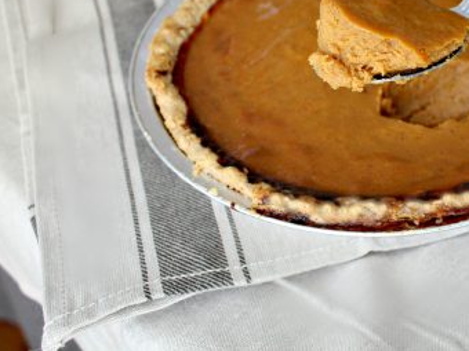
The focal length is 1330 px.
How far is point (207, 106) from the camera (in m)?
0.680
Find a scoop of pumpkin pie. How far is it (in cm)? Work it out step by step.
Pixel: (381, 33)
Edges: (317, 40), (468, 24)
Apparent size = √((468 − 317)² + (40 − 24)²) = 152 px
Actual size ≈ 7.5 cm
Distance = focal length × actual size / apparent size = 1330 × 7.5 / 152 = 65.6 cm
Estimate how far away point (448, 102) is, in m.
0.713
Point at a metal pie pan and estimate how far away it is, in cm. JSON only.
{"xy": [235, 198], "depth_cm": 62.7}
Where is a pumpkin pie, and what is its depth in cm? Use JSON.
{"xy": [386, 125], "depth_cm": 65.9}
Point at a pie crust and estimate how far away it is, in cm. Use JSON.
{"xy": [345, 204], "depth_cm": 61.7}
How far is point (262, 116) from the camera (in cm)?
67.0
